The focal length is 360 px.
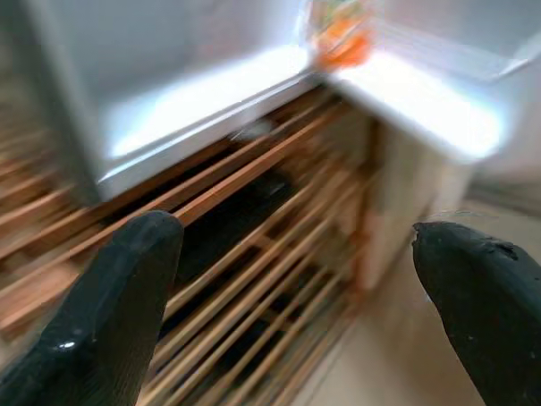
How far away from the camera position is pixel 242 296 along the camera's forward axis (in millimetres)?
525

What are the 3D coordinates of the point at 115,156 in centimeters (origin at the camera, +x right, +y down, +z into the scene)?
(-13.9, -4.1, 32.2)

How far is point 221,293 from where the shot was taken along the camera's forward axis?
1.512 feet

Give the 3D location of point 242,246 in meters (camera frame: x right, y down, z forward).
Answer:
(-0.036, 0.057, 0.471)

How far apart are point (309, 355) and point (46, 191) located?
71.5 cm

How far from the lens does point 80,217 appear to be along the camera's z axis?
31.9 cm

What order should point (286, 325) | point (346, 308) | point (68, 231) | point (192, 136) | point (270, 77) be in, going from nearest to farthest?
point (68, 231)
point (192, 136)
point (270, 77)
point (286, 325)
point (346, 308)

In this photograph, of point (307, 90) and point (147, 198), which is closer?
point (147, 198)

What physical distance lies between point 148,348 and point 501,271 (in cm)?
7.7

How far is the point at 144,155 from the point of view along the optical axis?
0.344 metres

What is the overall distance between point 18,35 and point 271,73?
0.971ft

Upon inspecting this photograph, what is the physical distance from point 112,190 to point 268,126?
203 millimetres

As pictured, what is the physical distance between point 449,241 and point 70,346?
0.258 ft

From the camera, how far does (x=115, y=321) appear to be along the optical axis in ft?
0.206

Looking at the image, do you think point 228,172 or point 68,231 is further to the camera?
point 228,172

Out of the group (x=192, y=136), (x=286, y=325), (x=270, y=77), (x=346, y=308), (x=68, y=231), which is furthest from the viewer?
(x=346, y=308)

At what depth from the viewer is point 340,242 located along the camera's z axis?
30.49 inches

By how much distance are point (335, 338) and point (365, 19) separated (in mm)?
743

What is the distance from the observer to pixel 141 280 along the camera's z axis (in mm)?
73

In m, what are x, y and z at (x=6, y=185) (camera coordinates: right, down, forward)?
(-0.255, -0.017, 0.345)

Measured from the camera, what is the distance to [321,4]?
377mm

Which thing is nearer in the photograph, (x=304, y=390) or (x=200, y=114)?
(x=200, y=114)

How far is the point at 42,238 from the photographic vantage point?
0.297 meters
